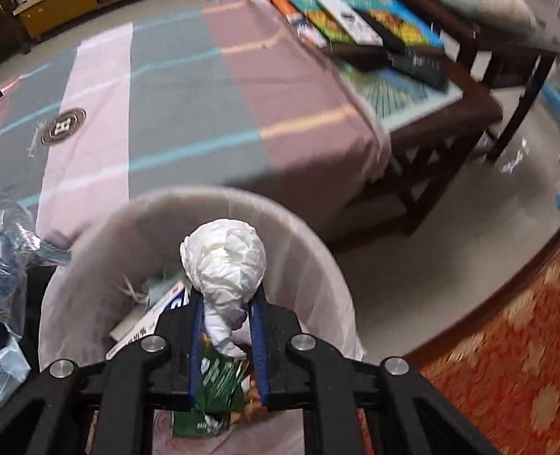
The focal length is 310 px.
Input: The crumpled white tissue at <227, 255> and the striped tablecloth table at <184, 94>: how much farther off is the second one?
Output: 27.1 cm
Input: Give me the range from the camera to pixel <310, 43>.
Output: 40.3 cm
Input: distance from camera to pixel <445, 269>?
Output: 75.2 cm
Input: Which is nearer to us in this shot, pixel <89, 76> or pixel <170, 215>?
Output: pixel <170, 215>
